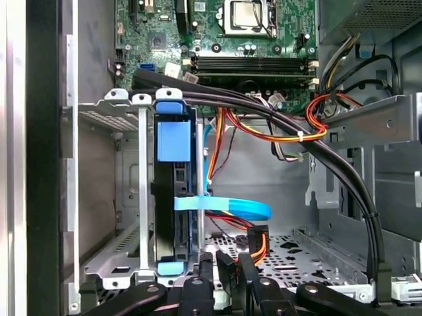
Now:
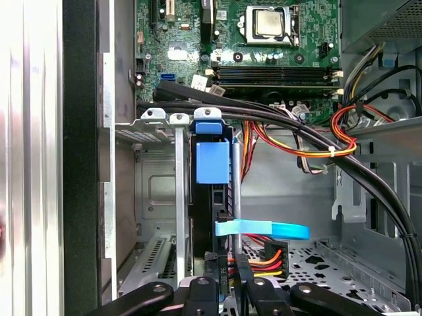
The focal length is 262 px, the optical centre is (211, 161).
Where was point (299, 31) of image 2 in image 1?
[277, 23]
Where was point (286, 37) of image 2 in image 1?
[263, 29]
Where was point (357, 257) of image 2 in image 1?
[331, 243]
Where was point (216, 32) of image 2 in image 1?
[194, 23]
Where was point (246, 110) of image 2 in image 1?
[218, 96]
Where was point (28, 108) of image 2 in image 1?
[11, 98]
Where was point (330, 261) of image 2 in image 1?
[304, 246]
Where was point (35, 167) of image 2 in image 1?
[18, 156]
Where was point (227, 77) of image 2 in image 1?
[205, 67]
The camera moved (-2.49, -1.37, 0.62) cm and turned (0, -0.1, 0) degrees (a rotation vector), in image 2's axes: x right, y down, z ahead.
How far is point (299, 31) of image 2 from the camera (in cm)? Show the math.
Match in image 1: (277, 23)
Lens distortion: small
Corrected for the turn = (277, 23) rotated by (0, 0.1, 0) degrees = (277, 23)
Parallax in x = 277 - 299 = -22 px
Pixels from centre = 277 - 211 = 66 px
Depth = (focal length × move right - pixels from centre × move ahead) / parallax = (262 × (-2.49) - 66 × 0.62) / (-22) = (-652.38 - 40.92) / (-22) = -693.3 / (-22) = 31.5 cm
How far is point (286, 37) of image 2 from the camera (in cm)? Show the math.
Match in image 1: (263, 29)
Lens distortion: small
Corrected for the turn = (263, 29) rotated by (0, 0.1, 0) degrees = (263, 29)
Parallax in x = 263 - 286 = -23 px
Pixels from centre = 263 - 211 = 52 px
Depth = (focal length × move right - pixels from centre × move ahead) / parallax = (262 × (-2.49) - 52 × 0.62) / (-23) = (-652.38 - 32.24) / (-23) = -684.62 / (-23) = 29.8 cm
